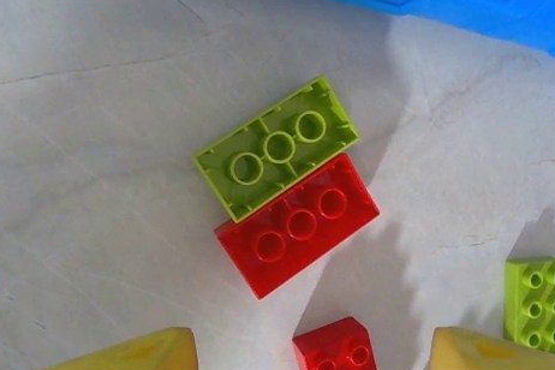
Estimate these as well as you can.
**In top-left-origin pixel coordinates, would checking whether the y of the lime green brick at (300, 132) is below the y of the red lego at (335, 359) numerically return true?**
Yes

**Looking from the bottom of the picture upward, is the lime green brick at (300, 132) seen earlier than the red lego at (335, 359)?**
No

